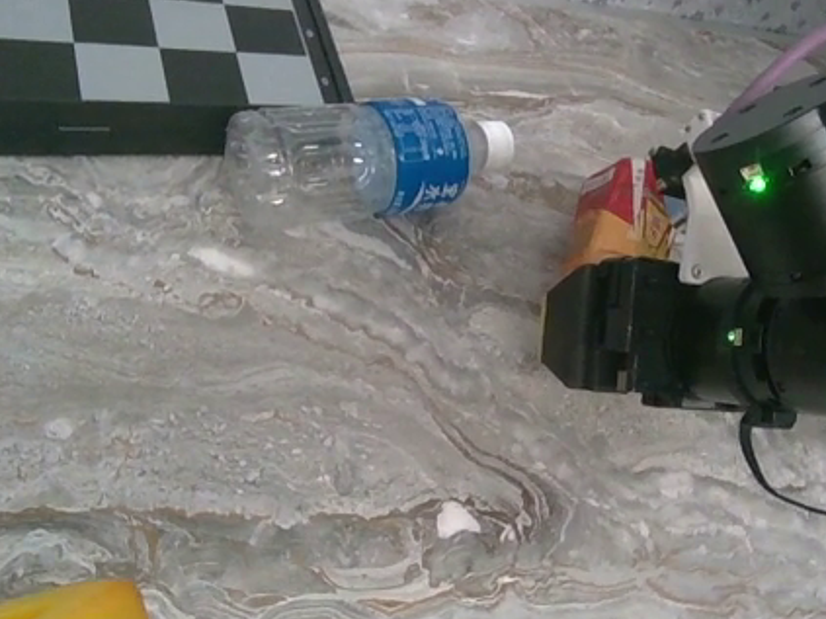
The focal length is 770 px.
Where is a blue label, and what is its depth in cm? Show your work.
Position in the image: (432, 145)
Edge pixels: (416, 100), (426, 207)
Size in pixels = sqrt((426 - 416)^2 + (207 - 100)^2) = 107 px
Physical size: about 5.8 cm
Distance = focal length * physical size / size in pixels = 770 * 5.8 / 107 = 41.7 cm
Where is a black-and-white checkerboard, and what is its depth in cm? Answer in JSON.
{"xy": [92, 14], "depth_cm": 39.8}
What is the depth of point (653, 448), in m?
0.44
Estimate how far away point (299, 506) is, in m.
0.35
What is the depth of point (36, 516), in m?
0.30
